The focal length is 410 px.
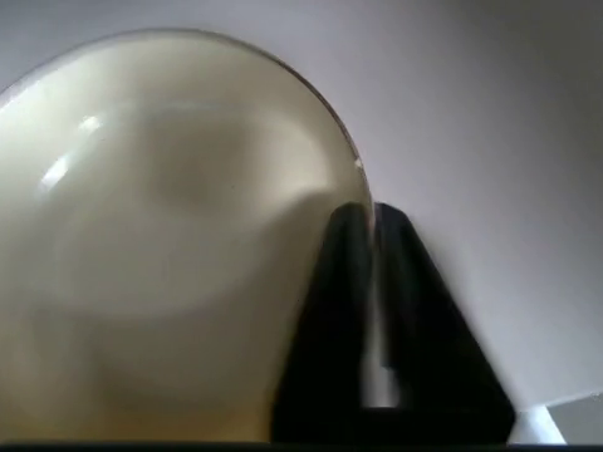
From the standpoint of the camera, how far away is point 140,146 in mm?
165

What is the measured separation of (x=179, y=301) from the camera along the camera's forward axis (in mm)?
156

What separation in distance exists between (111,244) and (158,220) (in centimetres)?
2.0

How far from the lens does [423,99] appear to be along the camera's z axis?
0.163 m

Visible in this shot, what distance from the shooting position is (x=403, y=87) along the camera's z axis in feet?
0.537

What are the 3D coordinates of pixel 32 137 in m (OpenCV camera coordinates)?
(-0.100, -0.033, 0.162)

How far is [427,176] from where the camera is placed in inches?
6.30

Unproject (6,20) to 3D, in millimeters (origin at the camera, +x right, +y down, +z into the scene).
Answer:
(-120, -85, 180)

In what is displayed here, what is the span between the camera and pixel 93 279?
162mm

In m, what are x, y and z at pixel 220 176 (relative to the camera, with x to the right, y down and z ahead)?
(-0.030, -0.019, 0.159)

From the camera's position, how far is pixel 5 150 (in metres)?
0.160

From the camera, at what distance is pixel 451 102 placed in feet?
0.536

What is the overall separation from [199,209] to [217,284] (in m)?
0.029

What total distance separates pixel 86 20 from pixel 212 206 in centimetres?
9.5

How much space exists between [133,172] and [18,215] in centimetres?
4.5

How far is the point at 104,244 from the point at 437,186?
0.428 feet

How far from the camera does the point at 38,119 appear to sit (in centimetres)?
16.1

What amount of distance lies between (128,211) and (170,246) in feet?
0.072
